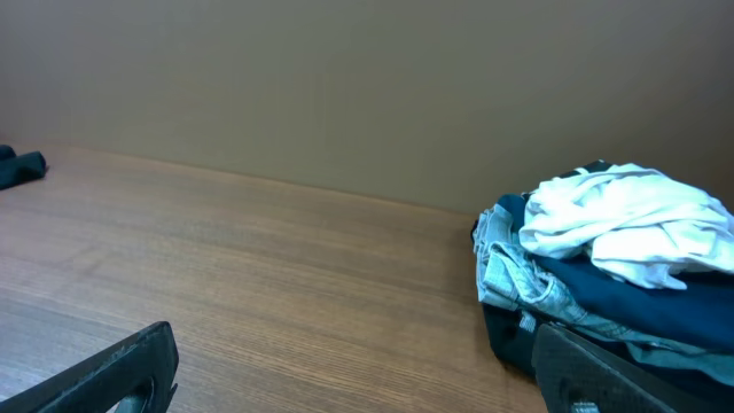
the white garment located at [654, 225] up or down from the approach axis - Down.
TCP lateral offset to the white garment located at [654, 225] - Right: 10.2 inches.
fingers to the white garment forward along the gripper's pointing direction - 8.8 inches.
